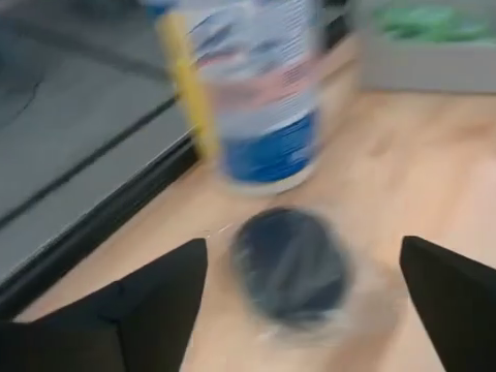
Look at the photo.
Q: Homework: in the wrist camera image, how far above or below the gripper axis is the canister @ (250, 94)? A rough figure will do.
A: 39 millimetres up
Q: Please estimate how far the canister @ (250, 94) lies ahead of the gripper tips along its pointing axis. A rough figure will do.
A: 130 millimetres
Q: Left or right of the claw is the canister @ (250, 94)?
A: left
